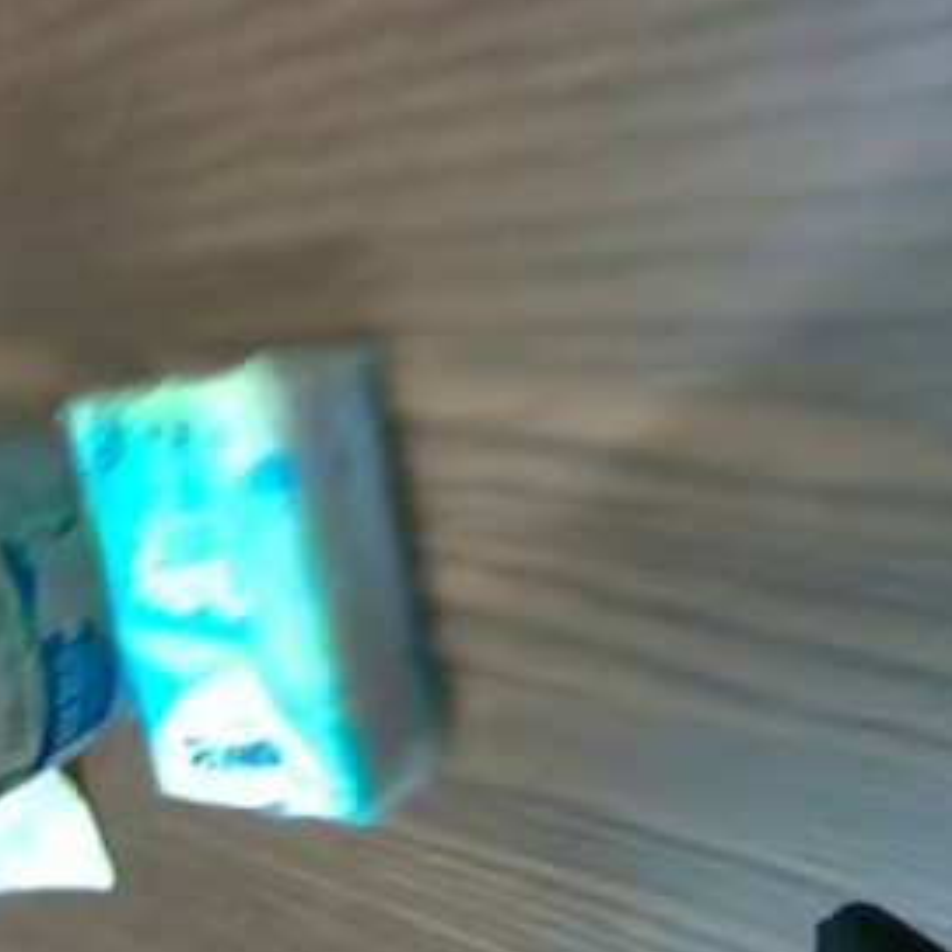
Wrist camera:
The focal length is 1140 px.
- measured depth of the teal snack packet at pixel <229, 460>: 6.7 in
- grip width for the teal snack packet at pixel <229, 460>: 2.0 in
